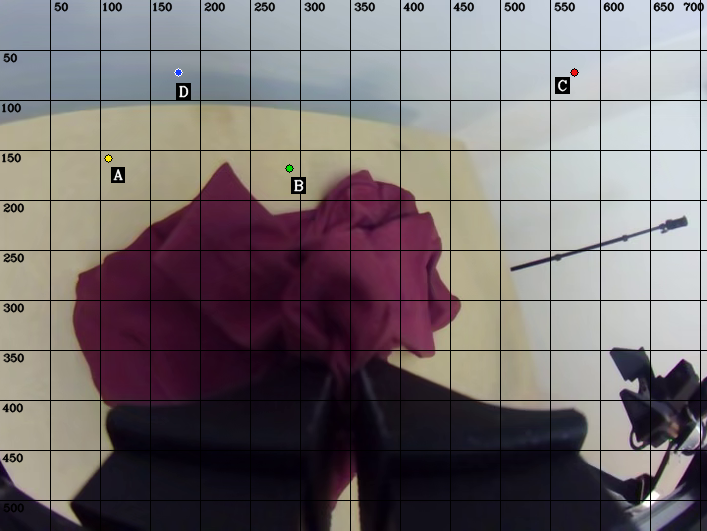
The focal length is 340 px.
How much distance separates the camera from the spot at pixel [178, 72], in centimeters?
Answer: 35.5
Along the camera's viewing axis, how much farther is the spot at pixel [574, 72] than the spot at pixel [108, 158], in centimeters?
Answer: 49.9
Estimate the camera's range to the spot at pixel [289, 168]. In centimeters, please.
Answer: 34.7
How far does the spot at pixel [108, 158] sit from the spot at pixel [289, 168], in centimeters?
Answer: 18.8
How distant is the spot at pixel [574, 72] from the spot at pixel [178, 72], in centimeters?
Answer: 99.6
